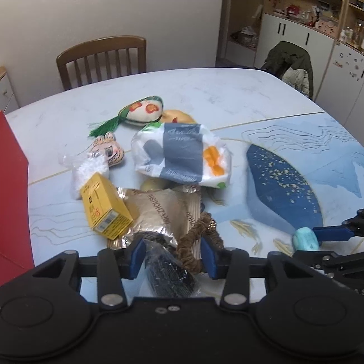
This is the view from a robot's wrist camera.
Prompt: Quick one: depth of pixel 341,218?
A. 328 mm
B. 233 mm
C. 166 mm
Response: B

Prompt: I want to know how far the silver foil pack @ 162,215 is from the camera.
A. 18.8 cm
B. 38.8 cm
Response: A

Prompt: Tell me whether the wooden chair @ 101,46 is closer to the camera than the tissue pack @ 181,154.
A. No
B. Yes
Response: A

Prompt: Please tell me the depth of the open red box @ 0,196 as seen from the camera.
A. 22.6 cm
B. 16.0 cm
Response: B

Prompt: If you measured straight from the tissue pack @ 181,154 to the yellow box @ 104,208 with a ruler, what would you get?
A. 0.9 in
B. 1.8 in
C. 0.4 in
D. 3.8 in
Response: D

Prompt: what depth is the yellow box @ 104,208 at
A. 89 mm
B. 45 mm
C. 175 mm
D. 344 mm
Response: C

